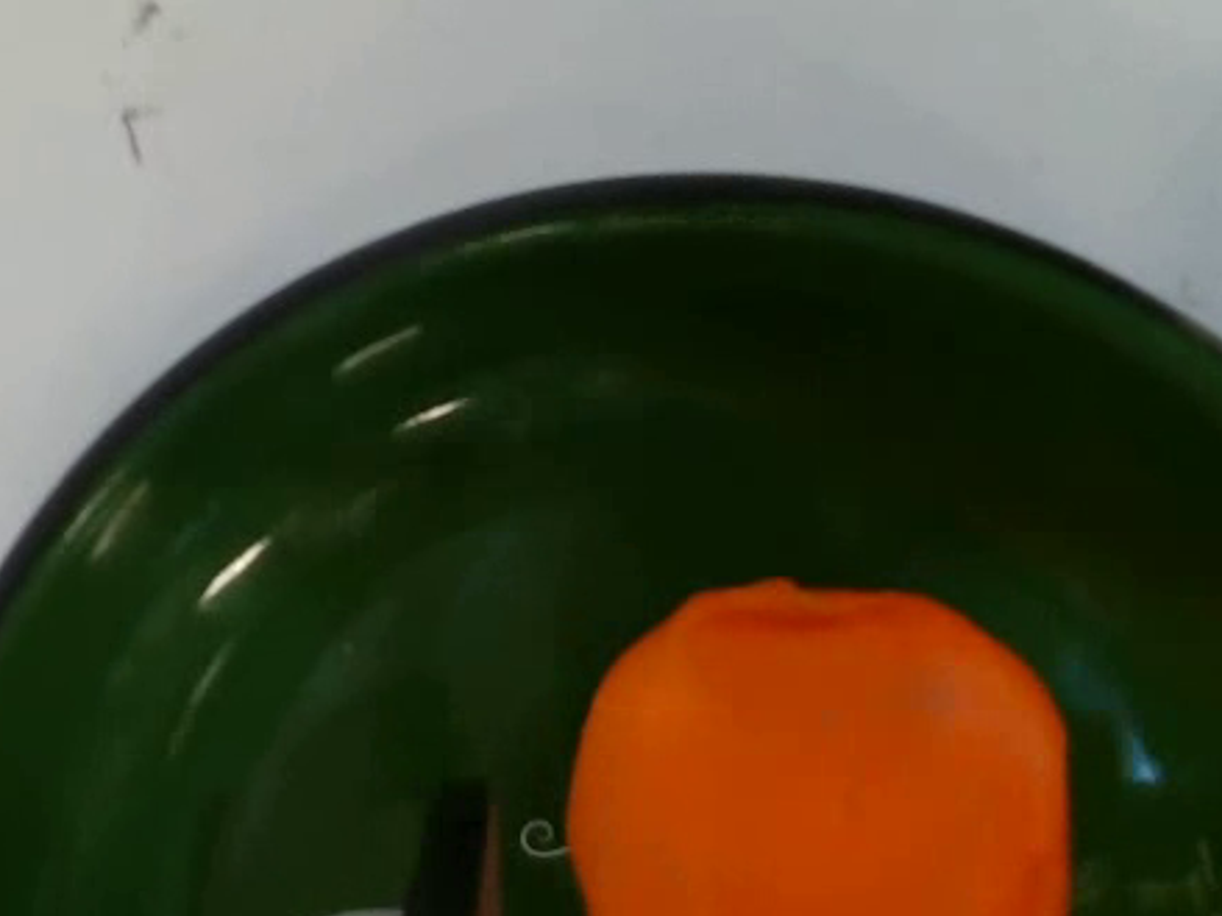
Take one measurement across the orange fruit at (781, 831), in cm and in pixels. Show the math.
True span: about 6.1 cm
Edges: (566, 831), (1070, 831)
Span in pixels = 1070 - 566 = 504 px
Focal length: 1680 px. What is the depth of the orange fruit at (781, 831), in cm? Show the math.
Depth = focal length * true span / span in pixels = 1680 * 6.1 / 504 = 20.3 cm
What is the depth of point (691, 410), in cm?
25.0
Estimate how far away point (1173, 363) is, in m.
0.224
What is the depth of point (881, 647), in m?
0.204
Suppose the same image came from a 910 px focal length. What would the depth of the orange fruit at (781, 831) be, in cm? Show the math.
Depth = focal length * true span / span in pixels = 910 * 6.1 / 504 = 11.0 cm
